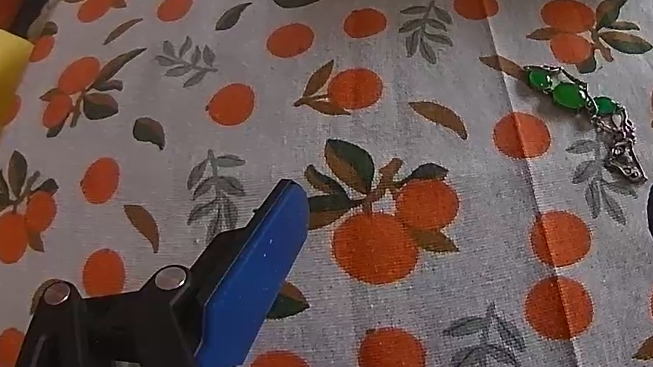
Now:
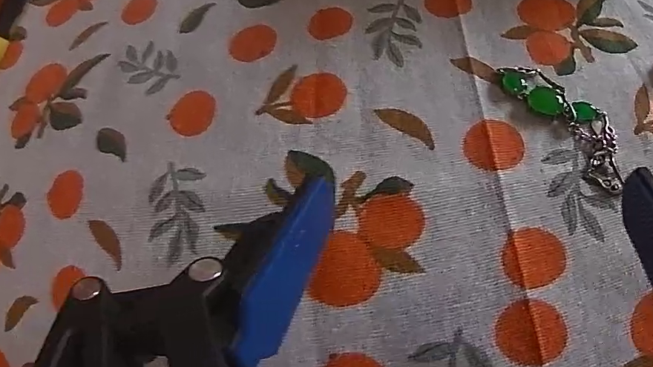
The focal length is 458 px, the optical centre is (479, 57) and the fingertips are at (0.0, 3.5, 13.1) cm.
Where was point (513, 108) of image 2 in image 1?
[540, 102]
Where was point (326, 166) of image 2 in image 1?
[364, 153]
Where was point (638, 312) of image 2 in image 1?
out of view
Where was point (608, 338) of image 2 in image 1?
[631, 314]
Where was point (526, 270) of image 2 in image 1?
[554, 250]
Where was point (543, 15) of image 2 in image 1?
[565, 18]
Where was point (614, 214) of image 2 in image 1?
[634, 199]
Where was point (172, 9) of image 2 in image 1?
[208, 7]
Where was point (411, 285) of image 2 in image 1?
[446, 263]
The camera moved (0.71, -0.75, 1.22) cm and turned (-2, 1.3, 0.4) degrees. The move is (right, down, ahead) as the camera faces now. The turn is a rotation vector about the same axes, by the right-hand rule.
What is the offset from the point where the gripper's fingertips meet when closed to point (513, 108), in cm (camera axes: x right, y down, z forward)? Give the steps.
Match in image 1: (540, 102)
Lens distortion: small
Without the rotation = (540, 102) rotated by (2, -1.3, -0.4) degrees = (530, 85)
Parallax in y = 85 - 108 = -23 px
Pixels from centre = 85 - 57 = 28 px
Depth = (focal length · move down - pixels from centre · move ahead) / parallax = (458 · (-0.75) - 28 · 1.22) / (-23) = (-343.5 - 34.16) / (-23) = -377.66 / (-23) = 16.4 cm
Right of the camera = (x - centre x) · depth / focal length = (513 - 479) · 16.4 / 458 = 1.2 cm
Down from the camera = (y - centre y) · depth / focal length = (108 - 57) · 16.4 / 458 = 1.8 cm
Offset = (right, down, depth) - fingertips = (1.2, 1.8, 16.4) - (0.0, 3.5, 13.1) = (1.2, -1.7, 3.3) cm
Would closing now pinch that exact spot? no
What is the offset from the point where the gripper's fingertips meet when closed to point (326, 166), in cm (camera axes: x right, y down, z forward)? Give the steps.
Match in image 1: (364, 153)
Lens distortion: too large to triangulate
Depth by eye ≈ 14.3 cm
Right of the camera ≈ -5.1 cm
Down from the camera ≈ 3.6 cm
Offset = (right, down, depth) - fingertips = (-5.1, 3.6, 14.3) - (0.0, 3.5, 13.1) = (-5.1, 0.1, 1.2) cm
Would closing now pinch that exact spot? no
